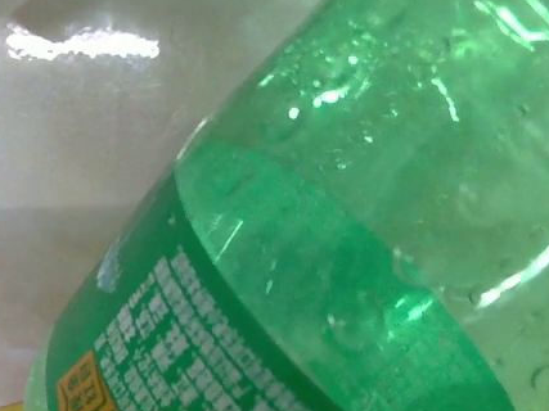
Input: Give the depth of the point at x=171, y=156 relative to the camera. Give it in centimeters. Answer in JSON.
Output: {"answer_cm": 9.7}
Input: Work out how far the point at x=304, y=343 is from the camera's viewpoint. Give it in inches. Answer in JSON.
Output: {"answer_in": 2.1}
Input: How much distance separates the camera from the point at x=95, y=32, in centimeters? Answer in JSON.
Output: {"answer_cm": 8.8}
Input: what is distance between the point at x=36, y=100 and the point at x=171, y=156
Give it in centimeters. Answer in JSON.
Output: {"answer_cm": 2.6}
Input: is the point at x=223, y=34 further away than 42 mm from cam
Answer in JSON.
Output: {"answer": true}
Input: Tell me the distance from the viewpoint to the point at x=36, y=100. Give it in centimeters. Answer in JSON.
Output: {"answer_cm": 9.1}
